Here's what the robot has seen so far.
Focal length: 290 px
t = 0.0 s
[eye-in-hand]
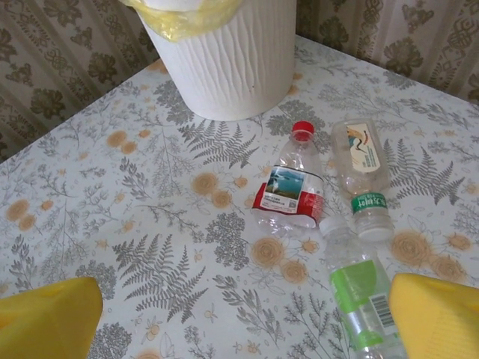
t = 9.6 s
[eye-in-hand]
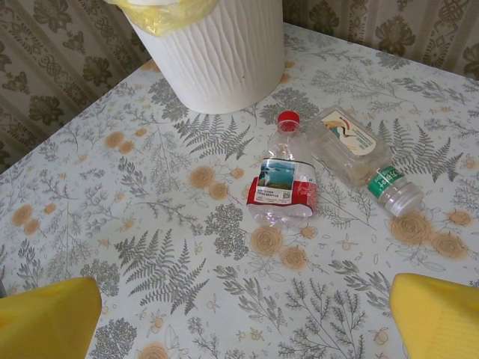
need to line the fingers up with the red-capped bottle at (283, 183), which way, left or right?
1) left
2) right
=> 2
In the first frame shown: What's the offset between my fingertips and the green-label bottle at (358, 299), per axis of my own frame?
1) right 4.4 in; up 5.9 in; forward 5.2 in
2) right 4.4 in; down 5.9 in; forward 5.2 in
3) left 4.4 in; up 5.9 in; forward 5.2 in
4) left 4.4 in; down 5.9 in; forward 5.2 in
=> 2
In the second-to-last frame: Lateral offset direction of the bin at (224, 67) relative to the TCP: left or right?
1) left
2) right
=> 1
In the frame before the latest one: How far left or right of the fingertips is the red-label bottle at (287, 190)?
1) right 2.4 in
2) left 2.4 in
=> 1
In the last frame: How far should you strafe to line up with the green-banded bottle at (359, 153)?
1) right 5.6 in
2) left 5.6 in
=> 1
